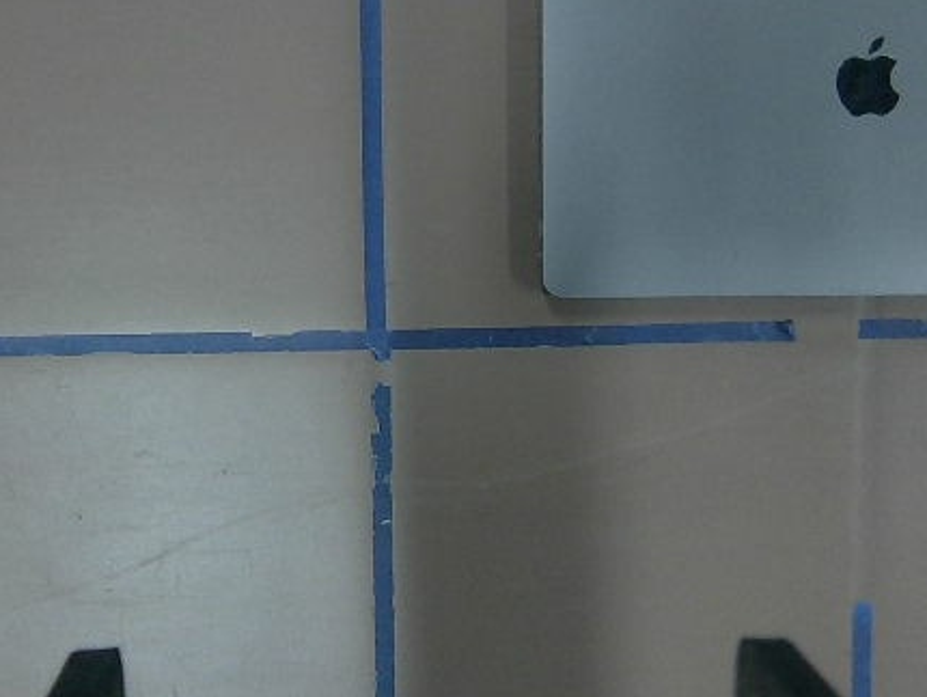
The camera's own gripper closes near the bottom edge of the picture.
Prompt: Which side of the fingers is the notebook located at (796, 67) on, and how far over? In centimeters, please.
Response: right: 20.1

